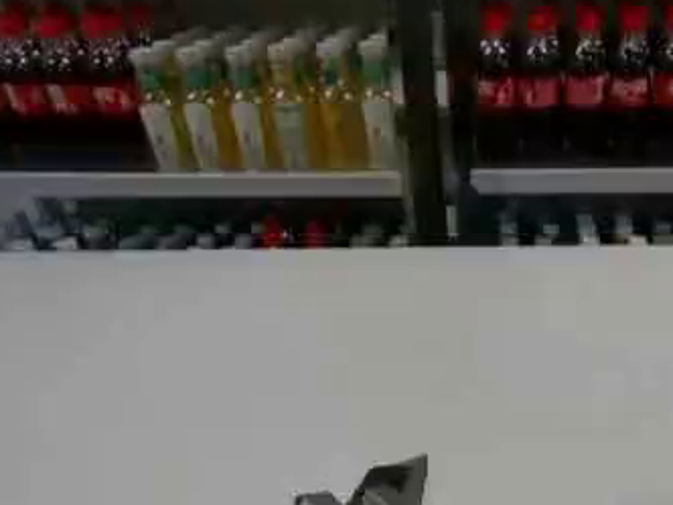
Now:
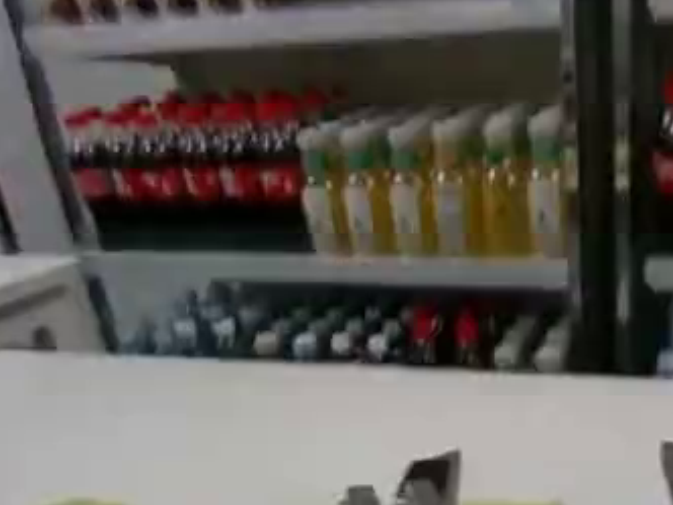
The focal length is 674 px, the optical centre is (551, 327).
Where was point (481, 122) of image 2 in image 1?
[315, 44]
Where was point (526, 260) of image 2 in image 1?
[363, 172]
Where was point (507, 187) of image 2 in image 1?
[343, 105]
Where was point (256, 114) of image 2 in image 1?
[80, 29]
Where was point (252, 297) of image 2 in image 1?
[91, 218]
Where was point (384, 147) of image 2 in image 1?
[222, 65]
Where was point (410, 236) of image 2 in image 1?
[254, 151]
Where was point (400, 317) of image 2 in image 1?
[250, 231]
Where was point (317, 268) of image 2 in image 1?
[160, 183]
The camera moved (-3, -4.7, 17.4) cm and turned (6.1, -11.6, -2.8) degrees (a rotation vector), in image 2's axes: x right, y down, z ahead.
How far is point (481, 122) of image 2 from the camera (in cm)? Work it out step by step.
Same point in image 1: (315, 44)
Lens distortion: small
Without the rotation = (315, 44) rotated by (-6.1, 11.6, 2.8) degrees = (477, 129)
Parallax in y = 129 - 122 = 7 px, too small to triangulate
Depth by eye ≈ 103.7 cm
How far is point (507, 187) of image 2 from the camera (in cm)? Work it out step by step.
Same point in image 1: (343, 105)
Lens distortion: small
Without the rotation = (343, 105) rotated by (-6.1, 11.6, 2.8) degrees = (498, 183)
Parallax in x = 498 - 507 = -9 px, too small to triangulate
Depth by eye ≈ 98.6 cm
